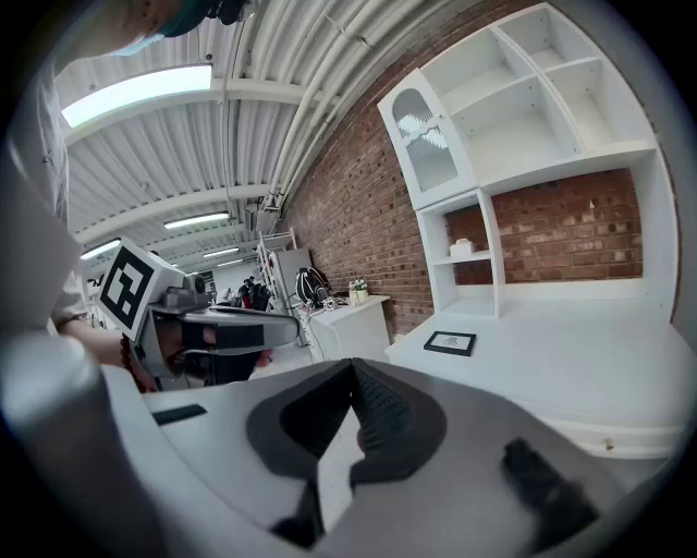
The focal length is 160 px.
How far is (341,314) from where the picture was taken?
1.212 m

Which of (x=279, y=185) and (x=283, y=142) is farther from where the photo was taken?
(x=279, y=185)

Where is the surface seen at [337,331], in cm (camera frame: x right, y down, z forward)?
(-10.9, 39.5, 113.0)

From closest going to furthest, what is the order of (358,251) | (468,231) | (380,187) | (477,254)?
(477,254) → (468,231) → (380,187) → (358,251)

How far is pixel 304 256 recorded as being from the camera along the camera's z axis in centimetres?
252.0

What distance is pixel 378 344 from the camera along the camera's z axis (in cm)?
133.1

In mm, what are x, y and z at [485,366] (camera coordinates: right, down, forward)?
(351, 240, 333)

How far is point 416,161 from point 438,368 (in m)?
0.815

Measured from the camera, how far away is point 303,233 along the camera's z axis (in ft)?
8.947

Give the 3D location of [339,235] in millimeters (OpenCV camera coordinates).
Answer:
(-152, -468, 1872)

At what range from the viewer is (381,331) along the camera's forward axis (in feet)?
4.442

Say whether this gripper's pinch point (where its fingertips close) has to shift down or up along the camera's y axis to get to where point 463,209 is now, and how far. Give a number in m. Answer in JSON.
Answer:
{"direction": "up", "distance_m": 0.430}

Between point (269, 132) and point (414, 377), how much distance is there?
8.451ft

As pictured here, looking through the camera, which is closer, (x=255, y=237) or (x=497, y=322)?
(x=497, y=322)

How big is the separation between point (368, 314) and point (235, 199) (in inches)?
136.87

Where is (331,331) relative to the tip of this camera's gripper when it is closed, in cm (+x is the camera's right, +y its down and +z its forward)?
(-14.6, 35.7, 106.5)

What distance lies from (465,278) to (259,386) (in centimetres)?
109.1

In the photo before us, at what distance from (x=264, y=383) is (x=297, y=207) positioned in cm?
306.7

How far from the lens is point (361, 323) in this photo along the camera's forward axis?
1244 millimetres

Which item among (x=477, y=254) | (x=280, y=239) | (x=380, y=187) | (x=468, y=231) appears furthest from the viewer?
(x=280, y=239)

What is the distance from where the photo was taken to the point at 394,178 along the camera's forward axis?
110.0 centimetres

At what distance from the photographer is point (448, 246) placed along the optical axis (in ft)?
2.716

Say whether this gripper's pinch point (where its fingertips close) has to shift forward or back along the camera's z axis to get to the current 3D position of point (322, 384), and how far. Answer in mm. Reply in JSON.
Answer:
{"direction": "back", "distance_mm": 33}

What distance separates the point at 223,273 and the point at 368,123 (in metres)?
4.735

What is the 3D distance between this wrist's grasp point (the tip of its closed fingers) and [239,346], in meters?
0.089

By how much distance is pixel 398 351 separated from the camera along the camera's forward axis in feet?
1.769

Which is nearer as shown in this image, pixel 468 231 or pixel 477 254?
pixel 477 254
